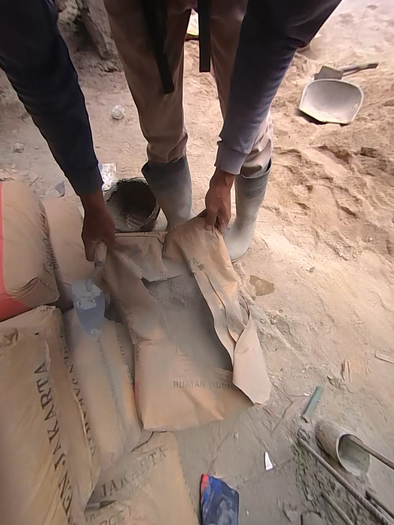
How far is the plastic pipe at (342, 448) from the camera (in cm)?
58.8
